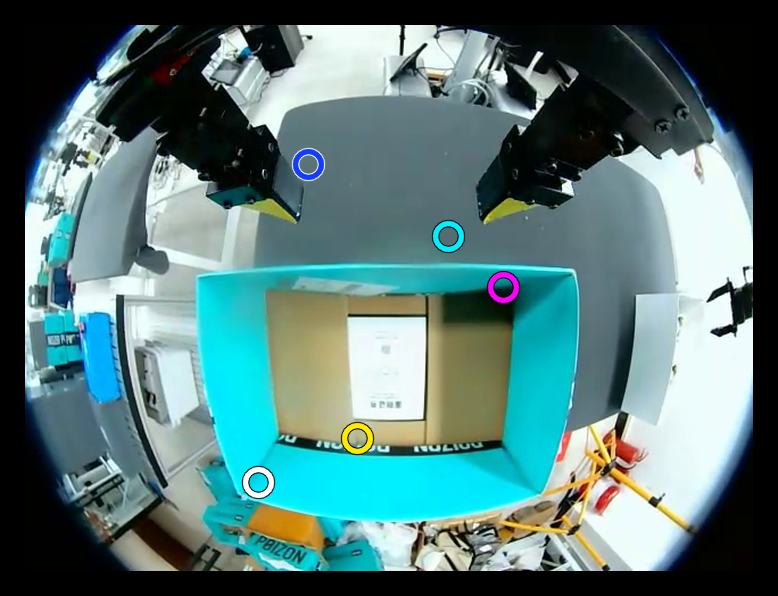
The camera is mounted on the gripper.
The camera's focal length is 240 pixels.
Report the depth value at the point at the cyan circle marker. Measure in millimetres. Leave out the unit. 350
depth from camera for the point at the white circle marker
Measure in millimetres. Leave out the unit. 220
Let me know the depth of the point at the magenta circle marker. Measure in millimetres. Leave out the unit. 311
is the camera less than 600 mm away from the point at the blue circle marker Yep
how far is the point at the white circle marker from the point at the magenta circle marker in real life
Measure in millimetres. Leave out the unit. 439
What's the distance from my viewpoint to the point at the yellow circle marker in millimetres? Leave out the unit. 343
